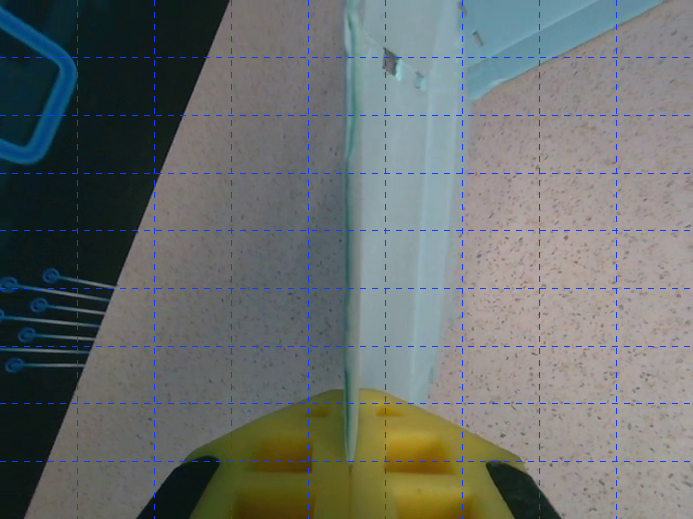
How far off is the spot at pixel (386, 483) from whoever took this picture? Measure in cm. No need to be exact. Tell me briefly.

It's roughly 6 cm from the lens.

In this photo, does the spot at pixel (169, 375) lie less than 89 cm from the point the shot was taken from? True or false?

True.

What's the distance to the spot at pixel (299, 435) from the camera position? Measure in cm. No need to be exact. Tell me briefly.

The spot at pixel (299, 435) sits about 7 cm away.

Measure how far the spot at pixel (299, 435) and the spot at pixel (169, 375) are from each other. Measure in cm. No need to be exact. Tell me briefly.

Looks like 49 cm.

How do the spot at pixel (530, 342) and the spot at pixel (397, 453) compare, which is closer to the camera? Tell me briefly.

The spot at pixel (397, 453) is closer to the camera.

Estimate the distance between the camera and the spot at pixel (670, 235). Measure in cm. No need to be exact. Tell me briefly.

Looks like 33 cm.

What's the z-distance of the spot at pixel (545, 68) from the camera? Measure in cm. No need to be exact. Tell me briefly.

40 cm from the camera.

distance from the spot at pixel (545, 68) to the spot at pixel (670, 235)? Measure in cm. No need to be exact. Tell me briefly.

That's roughly 19 cm.

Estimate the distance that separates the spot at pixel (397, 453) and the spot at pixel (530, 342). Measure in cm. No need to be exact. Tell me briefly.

They're about 32 cm apart.

